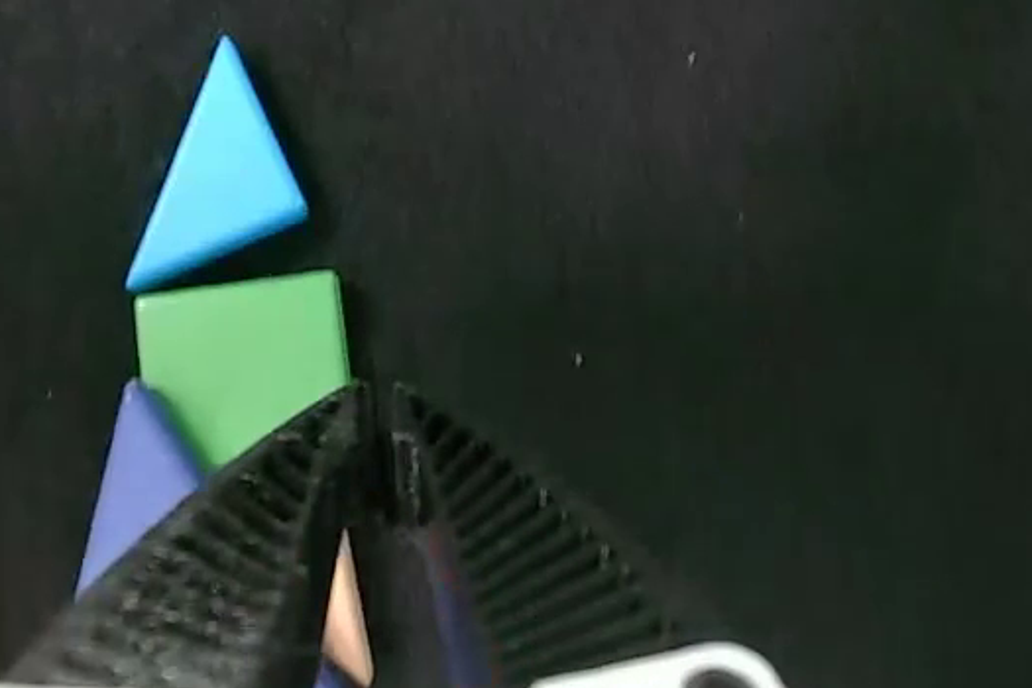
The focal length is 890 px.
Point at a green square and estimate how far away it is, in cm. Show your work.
Pixel: (240, 350)
Edges: (146, 384), (349, 357)
Size in pixels = √((349 - 146)² + (384 - 357)²) = 205 px
Real size ≈ 3.6 cm
Distance = focal length · real size / size in pixels = 890 · 3.6 / 205 = 15.6 cm
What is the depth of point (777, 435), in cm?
16.2
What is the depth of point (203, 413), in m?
0.158
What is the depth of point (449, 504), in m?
0.107
